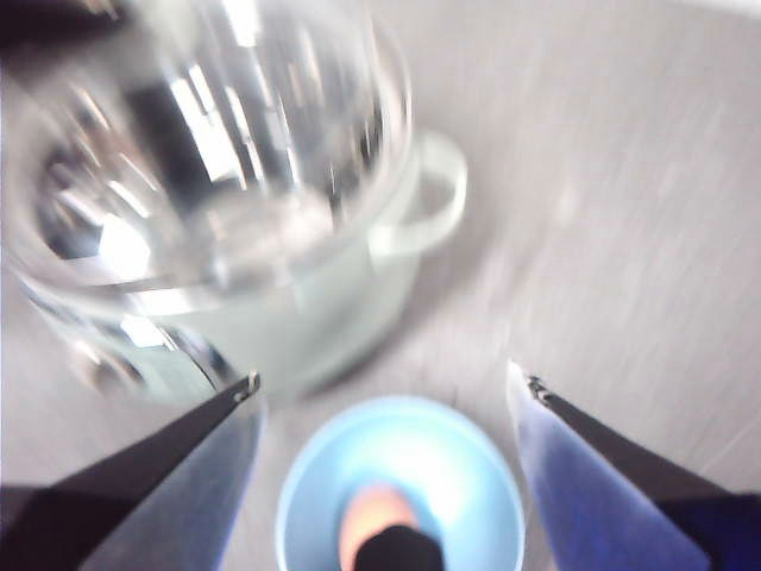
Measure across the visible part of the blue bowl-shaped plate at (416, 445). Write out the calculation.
True size ≈ 11.6 cm
Edge pixels: (285, 484), (514, 484)
Size in the image = 514 − 285 = 229 px
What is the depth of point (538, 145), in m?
0.472
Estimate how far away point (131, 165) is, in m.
0.374
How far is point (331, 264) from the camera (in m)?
0.265
